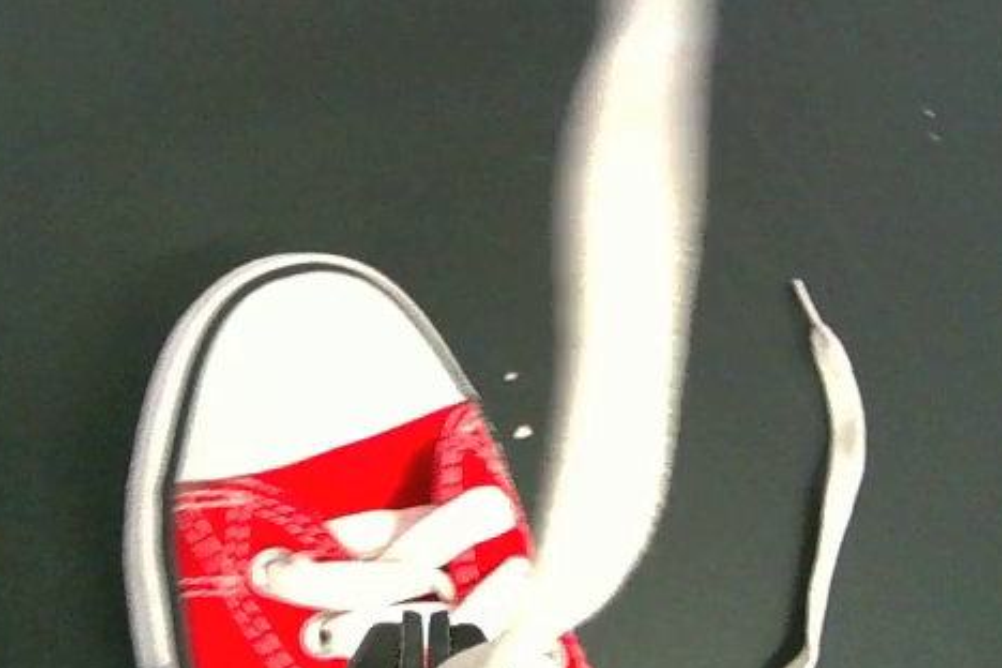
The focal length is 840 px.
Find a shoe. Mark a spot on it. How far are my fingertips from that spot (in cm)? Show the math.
Where the fingertips would meet: at (422, 667), depth ≈ 9.6 cm
Shoe: at (322, 489), depth ≈ 17.5 cm
Forward = object depth − fingertip depth = 17.5 − 9.6 = 7.9 cm
Right of the fingertips ≈ -2.0 cm
Down from the fingertips ≈ -1.0 cm
Total distance = √(forward² + right² + down²) = √(7.9² + (-2.0)² + (-1.0)²) = 8.2 cm
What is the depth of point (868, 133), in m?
0.36
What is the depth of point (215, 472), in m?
0.17
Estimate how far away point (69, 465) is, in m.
0.20
